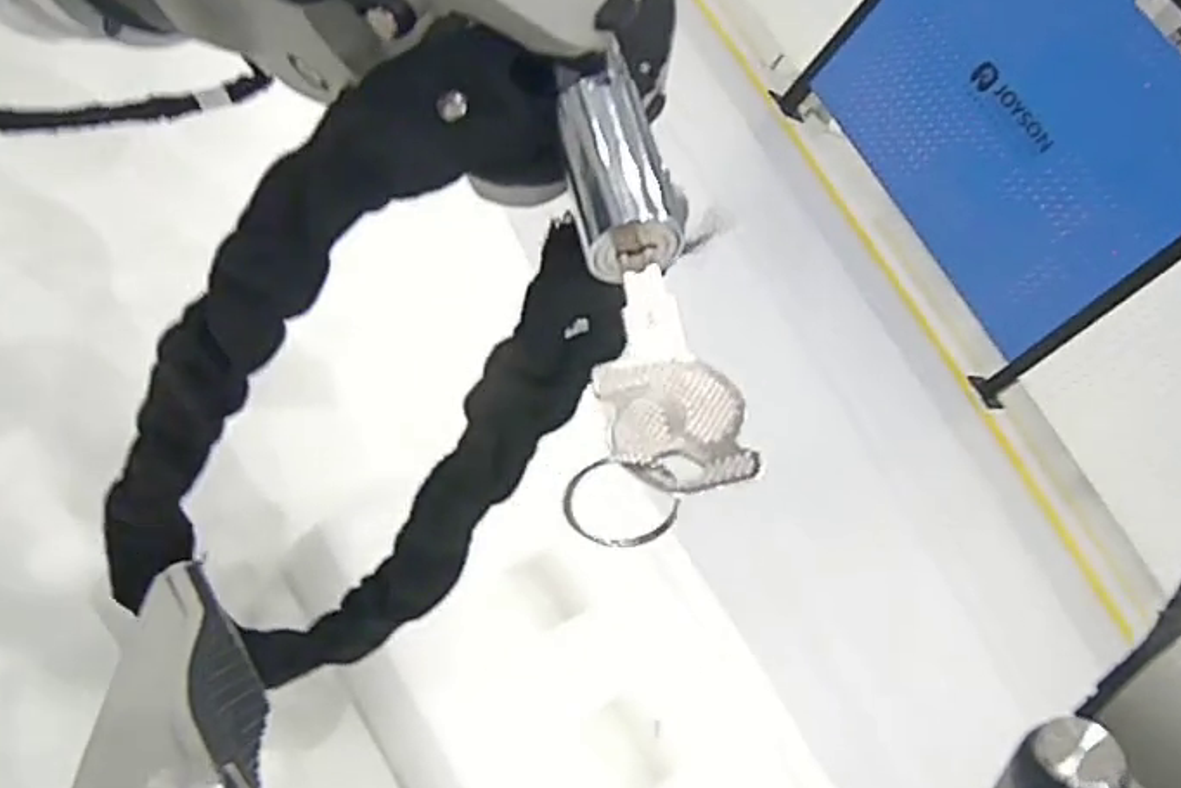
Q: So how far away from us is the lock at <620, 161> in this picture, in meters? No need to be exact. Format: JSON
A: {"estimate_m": 0.16}
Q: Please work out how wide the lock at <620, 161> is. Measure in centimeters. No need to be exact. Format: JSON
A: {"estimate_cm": 2}
